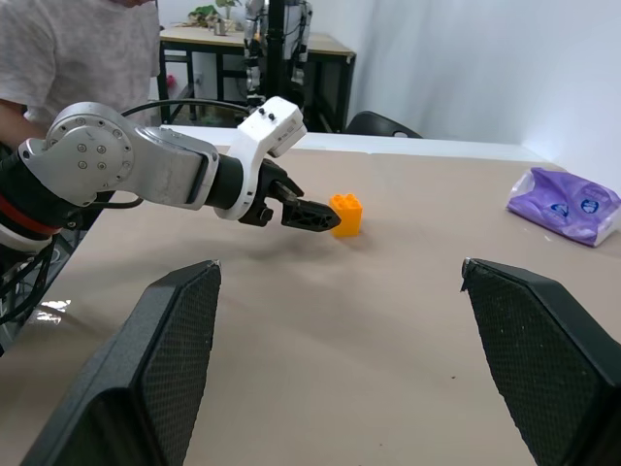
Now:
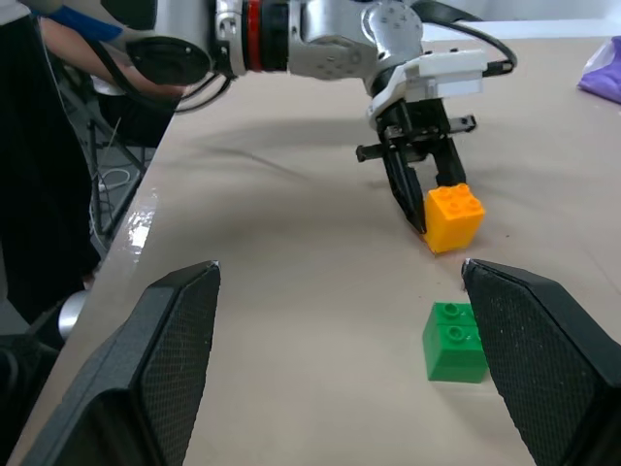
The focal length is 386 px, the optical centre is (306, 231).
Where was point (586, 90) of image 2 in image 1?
[514, 213]
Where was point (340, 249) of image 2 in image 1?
[269, 401]
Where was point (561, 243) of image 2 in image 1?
hidden
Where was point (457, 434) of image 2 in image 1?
out of view
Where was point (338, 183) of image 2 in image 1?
[273, 311]
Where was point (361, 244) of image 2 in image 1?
[294, 393]
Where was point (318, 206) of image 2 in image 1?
[249, 340]
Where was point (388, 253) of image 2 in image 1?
[325, 406]
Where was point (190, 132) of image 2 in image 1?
[115, 239]
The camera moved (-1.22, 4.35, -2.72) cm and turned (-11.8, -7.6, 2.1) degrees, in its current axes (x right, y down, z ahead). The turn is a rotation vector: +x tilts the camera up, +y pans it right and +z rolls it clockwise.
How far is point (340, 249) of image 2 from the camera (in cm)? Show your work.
In image 1: (269, 401)
Lens distortion: small
Corrected for the turn = (269, 401) rotated by (11.8, 7.6, -2.1) degrees = (326, 313)
Parallax in y = 313 - 249 = 64 px
Pixels from centre = 313 - 231 = 82 px
Depth = (focal length × move down - pixels from centre × move ahead) / parallax = (386 × 4.35 - 82 × (-2.72)) / 64 = (1679.1 - (-223.04)) / 64 = 1902.14 / 64 = 29.7 cm
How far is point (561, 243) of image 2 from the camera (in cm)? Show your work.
In image 1: hidden, so can't triangulate
Depth by eye ≈ 30.0 cm
